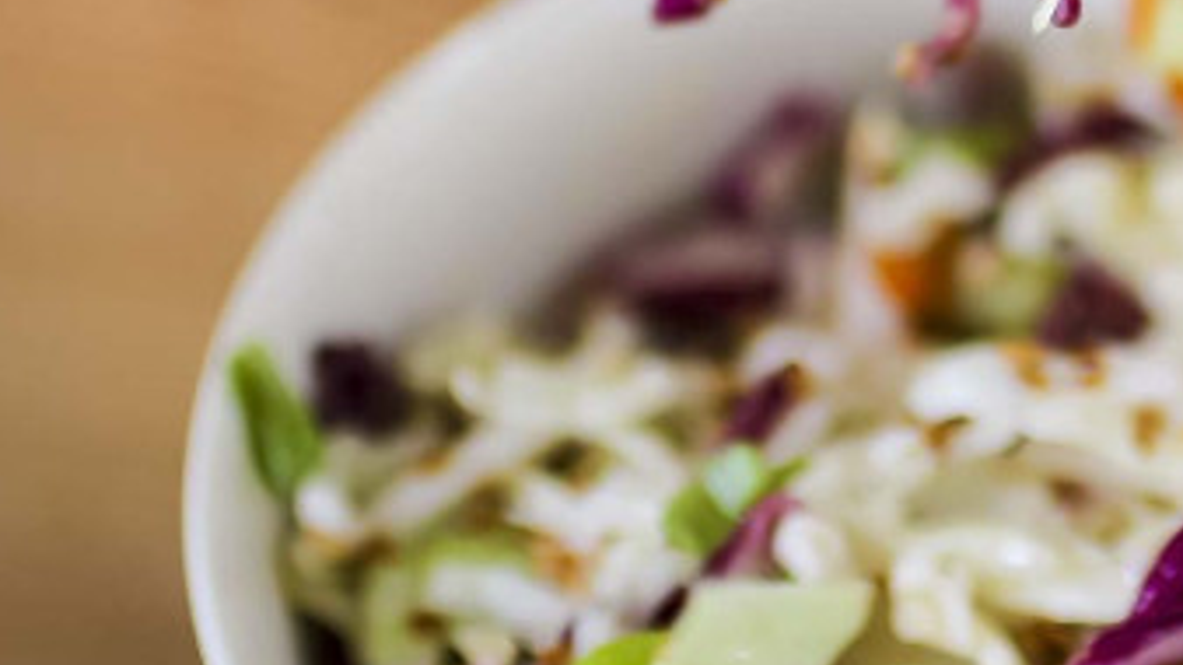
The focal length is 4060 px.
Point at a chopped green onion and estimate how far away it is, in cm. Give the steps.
Position in the image: (274, 421)
Edge pixels: (246, 348), (295, 491)
Span in the image = √((295 - 246)² + (491 - 348)²) = 151 px
Physical span ≈ 1.0 cm
Distance from the camera = focal length × physical span / span in the image = 4060 × 1.0 / 151 = 26.9 cm
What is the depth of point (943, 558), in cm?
26.5
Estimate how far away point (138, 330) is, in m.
0.32
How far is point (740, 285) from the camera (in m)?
0.30
